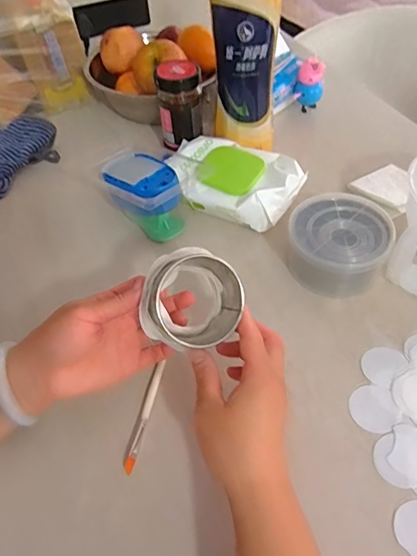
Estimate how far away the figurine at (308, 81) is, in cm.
72.5
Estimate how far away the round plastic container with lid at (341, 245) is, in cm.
53.2
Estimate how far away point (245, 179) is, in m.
0.577
